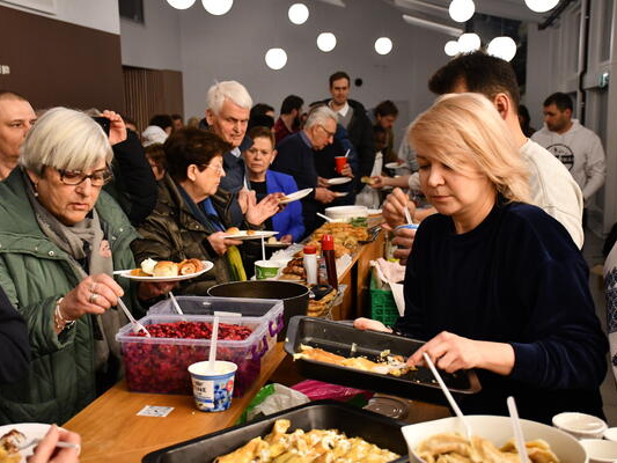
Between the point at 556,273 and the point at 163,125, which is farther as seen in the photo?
the point at 163,125

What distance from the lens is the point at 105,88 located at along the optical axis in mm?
7139

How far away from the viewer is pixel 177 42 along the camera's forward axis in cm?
1507

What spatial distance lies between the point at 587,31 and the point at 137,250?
11.0 m

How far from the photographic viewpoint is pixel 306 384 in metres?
2.25

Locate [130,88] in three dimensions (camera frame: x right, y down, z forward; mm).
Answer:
(-3332, -2672, 12351)

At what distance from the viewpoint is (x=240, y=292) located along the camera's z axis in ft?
8.55

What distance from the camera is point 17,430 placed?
1431 millimetres

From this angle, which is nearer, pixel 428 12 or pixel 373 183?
pixel 373 183

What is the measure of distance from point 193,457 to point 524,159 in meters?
1.53

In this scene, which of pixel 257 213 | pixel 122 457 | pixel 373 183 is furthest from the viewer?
pixel 373 183

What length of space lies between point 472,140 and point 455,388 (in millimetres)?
682

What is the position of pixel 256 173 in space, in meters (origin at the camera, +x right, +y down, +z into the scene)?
(-0.40, -0.45, 5.12)

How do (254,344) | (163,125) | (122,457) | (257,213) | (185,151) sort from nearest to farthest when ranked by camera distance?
(122,457) → (254,344) → (185,151) → (257,213) → (163,125)

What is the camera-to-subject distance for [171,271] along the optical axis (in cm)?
241

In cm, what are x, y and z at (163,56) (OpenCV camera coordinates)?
(-310, -375, 1414)

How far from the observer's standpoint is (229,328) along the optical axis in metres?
2.08

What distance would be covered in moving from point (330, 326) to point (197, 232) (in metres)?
1.26

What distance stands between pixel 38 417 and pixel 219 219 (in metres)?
1.63

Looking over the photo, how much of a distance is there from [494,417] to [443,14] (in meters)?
14.1

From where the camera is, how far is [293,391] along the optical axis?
2016 mm

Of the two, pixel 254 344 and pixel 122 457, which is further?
pixel 254 344

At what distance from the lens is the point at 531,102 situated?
16008 millimetres
